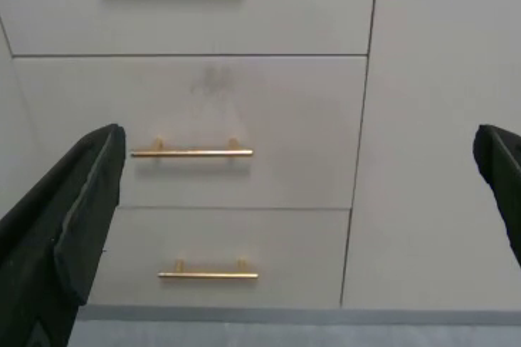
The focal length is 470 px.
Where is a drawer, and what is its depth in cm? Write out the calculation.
Location: (278, 104)
Edges: (37, 132), (358, 132)
Size in the image = 358 - 37 = 321 px
True size ≈ 41.1 cm
Distance from the camera = focal length * true size / size in the image = 470 * 41.1 / 321 = 60.2 cm
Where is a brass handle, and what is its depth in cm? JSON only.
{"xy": [180, 275], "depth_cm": 74.7}
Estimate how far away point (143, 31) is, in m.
0.520
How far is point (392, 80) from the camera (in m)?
0.557
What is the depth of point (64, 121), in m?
0.587
